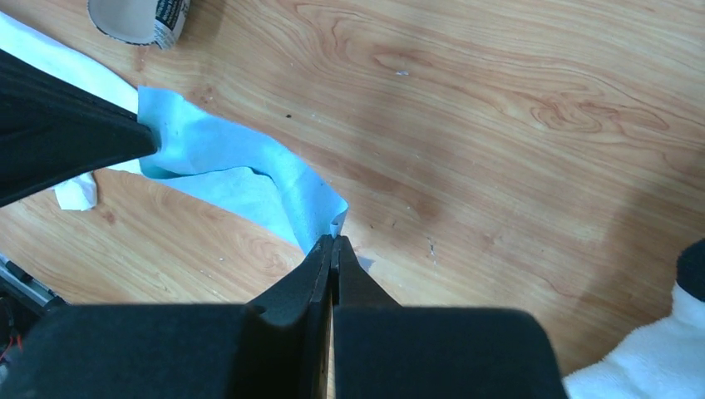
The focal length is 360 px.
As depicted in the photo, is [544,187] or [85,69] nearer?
[544,187]

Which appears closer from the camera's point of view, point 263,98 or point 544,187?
point 544,187

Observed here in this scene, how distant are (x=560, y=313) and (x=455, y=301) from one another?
73 millimetres

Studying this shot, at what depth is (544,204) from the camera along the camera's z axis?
253mm

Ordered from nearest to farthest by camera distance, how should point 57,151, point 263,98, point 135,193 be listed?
1. point 57,151
2. point 263,98
3. point 135,193

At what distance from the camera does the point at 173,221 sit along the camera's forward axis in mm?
350

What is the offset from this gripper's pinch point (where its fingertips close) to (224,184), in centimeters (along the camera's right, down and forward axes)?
(-5.0, -2.5, 0.9)

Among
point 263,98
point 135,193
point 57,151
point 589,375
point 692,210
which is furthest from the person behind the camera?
point 135,193

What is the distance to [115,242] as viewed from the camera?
374 millimetres

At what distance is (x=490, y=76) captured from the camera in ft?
0.855

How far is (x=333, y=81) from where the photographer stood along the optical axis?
29.6 cm

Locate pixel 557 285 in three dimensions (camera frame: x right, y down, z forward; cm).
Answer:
(14.8, 6.3, 25.2)

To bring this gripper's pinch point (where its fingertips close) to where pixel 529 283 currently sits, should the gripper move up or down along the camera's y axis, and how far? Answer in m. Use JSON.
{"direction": "down", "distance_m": 0.043}

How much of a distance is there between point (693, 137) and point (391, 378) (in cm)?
29.8

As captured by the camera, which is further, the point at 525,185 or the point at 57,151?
the point at 525,185

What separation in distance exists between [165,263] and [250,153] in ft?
0.857

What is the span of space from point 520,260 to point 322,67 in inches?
8.53

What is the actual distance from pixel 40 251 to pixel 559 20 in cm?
56.0

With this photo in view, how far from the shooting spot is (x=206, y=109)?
0.334 metres

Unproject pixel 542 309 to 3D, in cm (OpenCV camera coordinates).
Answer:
(13.9, 8.1, 25.6)

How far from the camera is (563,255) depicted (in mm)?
251

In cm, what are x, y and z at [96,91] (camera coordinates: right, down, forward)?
(-25.9, -10.8, 36.1)

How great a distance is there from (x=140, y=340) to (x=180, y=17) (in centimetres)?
34.4

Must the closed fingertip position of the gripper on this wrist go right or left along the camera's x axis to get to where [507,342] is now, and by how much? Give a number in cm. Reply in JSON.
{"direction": "right", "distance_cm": 2.0}

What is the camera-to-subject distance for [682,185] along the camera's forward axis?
0.229 m

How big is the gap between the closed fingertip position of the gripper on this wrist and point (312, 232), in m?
0.011

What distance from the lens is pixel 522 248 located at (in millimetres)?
258
